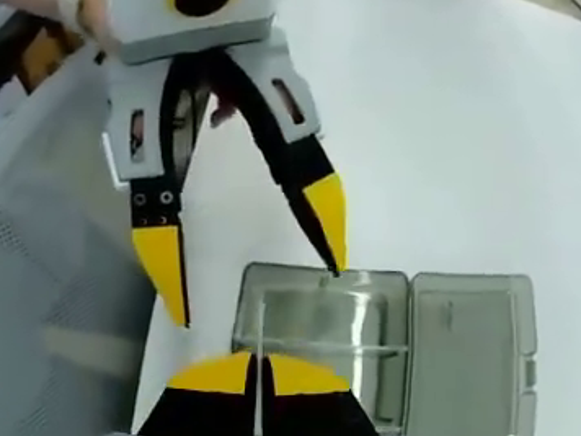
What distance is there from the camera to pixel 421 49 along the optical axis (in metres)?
0.414

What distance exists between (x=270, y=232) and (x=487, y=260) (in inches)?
7.82

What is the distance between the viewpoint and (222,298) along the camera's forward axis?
0.890 ft

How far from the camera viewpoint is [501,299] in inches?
9.23

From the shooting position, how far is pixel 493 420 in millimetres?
194

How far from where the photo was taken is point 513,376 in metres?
0.207

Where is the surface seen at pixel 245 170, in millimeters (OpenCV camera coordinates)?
(-43, -45, 327)

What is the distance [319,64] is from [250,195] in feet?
0.665

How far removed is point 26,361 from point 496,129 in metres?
0.521

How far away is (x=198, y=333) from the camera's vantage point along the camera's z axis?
0.256 meters

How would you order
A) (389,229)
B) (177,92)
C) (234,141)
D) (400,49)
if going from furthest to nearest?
(400,49), (234,141), (389,229), (177,92)

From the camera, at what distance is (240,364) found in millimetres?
100

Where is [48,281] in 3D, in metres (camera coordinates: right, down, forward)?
(-0.197, 0.055, 0.230)

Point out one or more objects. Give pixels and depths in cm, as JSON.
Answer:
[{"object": "box", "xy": [364, 324], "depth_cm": 25.7}]

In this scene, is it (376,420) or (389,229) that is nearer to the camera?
(376,420)

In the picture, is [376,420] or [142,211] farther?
[376,420]

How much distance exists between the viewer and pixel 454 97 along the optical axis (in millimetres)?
369

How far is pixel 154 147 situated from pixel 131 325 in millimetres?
220
